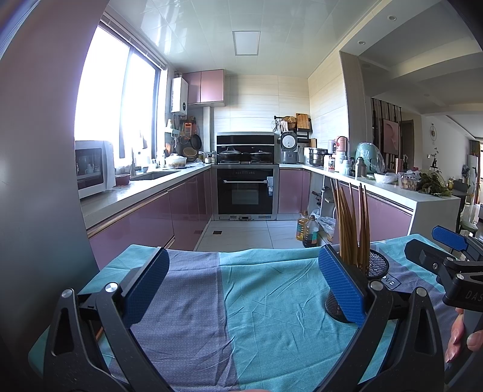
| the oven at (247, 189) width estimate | 83cm |
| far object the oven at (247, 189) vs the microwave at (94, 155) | the oven |
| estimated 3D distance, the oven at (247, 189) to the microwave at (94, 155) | 200cm |
